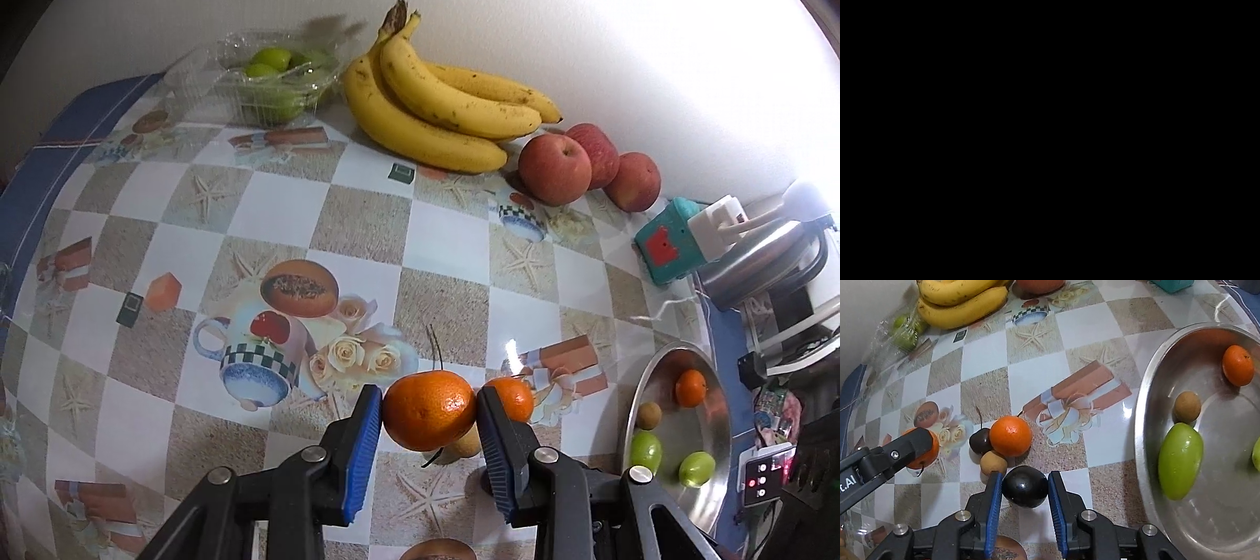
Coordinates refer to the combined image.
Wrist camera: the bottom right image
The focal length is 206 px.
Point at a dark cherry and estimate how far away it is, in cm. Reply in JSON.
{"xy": [979, 441], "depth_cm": 19.3}
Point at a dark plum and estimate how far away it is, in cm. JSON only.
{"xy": [1024, 486], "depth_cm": 11.5}
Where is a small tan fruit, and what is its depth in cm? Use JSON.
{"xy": [992, 463], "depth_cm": 17.9}
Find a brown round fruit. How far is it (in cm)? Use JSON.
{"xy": [1187, 407], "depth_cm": 12.6}
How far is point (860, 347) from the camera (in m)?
0.453
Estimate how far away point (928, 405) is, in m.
0.268
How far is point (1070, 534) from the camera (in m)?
0.071
